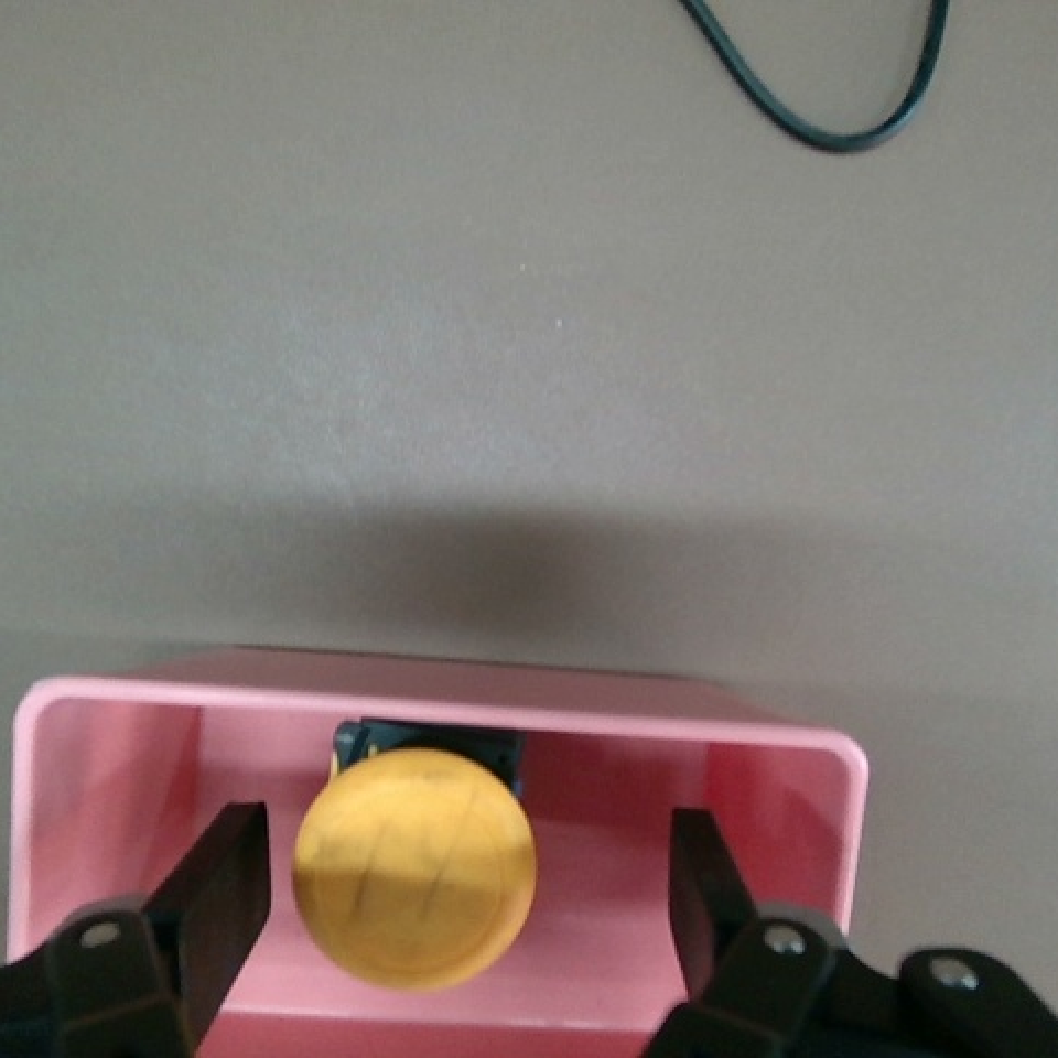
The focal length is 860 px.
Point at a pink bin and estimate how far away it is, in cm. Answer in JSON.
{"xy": [126, 761], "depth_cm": 17.2}
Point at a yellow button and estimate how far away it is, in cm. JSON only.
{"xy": [417, 854], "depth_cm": 13.1}
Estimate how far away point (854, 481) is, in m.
0.219
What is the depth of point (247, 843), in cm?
14.3
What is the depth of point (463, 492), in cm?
21.3
